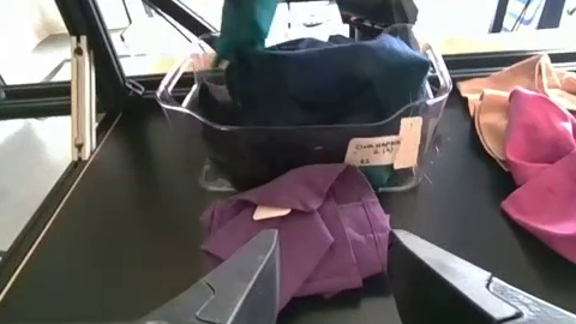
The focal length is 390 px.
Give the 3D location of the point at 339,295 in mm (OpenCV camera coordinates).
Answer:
(39, 101, 287)

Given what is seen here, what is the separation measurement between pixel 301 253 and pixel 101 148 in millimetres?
307

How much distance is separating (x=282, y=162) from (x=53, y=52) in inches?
131.55

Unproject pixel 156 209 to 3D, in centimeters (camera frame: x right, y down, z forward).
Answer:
(-12.6, 4.6, 37.8)

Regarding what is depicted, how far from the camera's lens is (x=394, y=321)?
10.50 inches

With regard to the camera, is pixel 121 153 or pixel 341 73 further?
pixel 121 153

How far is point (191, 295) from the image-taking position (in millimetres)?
67

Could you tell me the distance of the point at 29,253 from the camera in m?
0.35

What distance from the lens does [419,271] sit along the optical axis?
82mm

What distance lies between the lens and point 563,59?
0.53 m

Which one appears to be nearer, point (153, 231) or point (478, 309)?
point (478, 309)

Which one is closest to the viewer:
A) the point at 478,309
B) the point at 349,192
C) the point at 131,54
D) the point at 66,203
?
the point at 478,309

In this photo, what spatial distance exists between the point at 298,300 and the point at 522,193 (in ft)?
0.67

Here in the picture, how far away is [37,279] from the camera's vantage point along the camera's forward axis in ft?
1.07

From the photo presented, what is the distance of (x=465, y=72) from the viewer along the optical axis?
523mm

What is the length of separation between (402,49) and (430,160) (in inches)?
4.88

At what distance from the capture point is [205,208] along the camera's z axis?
0.37 metres

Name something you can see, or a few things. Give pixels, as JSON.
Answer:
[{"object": "teal towel", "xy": [250, 4]}]
